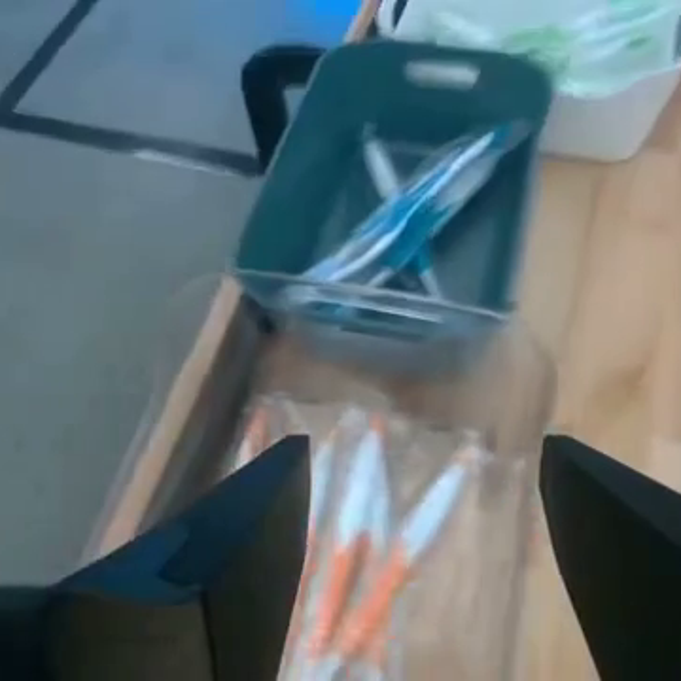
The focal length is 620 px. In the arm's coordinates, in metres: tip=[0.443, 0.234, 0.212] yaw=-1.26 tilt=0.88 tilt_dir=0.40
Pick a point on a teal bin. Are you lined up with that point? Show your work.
Teal bin: at (405, 226)
Going straight down, the gripper lands at: (455, 611)
Error right in the picture ≈ -0.016 m
Error up in the picture ≈ 0.203 m
Picture right, in the arm's axes = (cos(yaw), sin(yaw)) = (cos(-1.26), sin(-1.26)) = (0.306, -0.952)
Picture up, in the arm's axes = (-sin(yaw), cos(yaw)) = (0.952, 0.306)
Move = error right × picture right + error up × picture up = -0.016 × (0.306, -0.952) + 0.203 × (0.952, 0.306) = (0.188, 0.077) m
Target = tip + move = (0.443, 0.234) + (0.188, 0.077) = (0.631, 0.311) m
Distance to move = √(0.188² + 0.077²) = 0.203 m
Lined up (within 0.02 m)? 0.203 ≥ 0.02, so no
